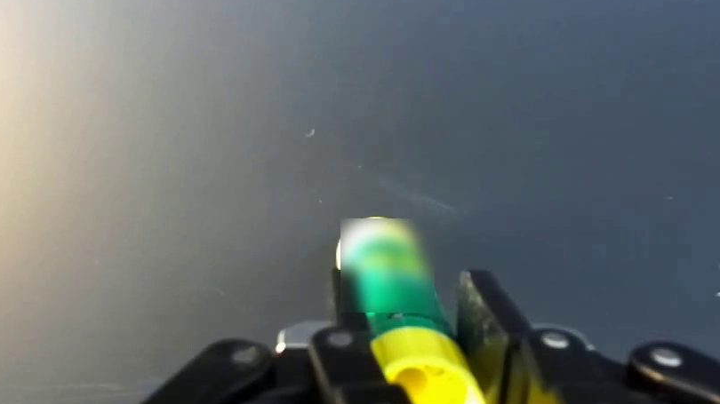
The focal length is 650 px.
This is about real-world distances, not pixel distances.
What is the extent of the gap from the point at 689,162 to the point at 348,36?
0.15m

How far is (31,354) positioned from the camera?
0.950ft

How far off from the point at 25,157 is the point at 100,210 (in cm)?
3.8

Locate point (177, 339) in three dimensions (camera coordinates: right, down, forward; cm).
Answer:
(-8.5, 6.4, 29.2)

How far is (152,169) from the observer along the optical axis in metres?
0.27

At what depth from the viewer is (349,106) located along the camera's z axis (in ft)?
0.90

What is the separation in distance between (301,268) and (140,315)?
0.08 m

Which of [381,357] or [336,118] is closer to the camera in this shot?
[381,357]

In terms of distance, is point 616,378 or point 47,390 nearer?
point 616,378

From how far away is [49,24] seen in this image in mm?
258

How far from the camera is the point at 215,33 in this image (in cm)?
26.3

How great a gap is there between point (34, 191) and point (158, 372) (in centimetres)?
10.0

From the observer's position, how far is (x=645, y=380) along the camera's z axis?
0.405 ft

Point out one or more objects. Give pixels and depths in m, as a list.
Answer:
- bottle (422, 344): 0.147 m

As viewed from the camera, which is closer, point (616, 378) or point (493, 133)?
point (616, 378)

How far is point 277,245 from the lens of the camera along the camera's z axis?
0.28 meters

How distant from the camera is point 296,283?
0.29 meters

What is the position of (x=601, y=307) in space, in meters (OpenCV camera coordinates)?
(0.107, 0.048, 0.301)
